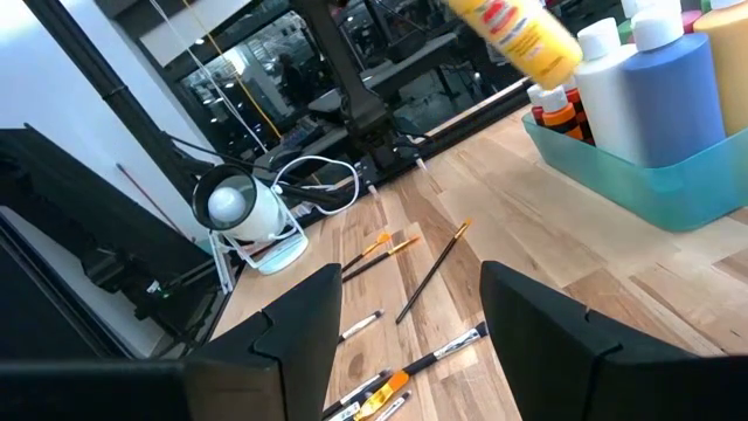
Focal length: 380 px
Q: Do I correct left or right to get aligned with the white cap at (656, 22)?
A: Right.
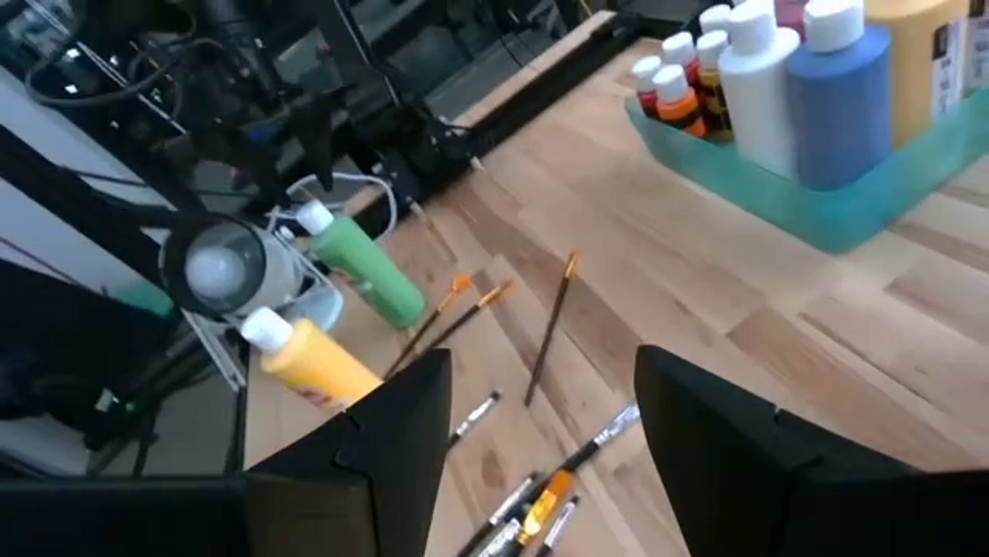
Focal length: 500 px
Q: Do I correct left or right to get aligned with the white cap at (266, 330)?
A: Left.
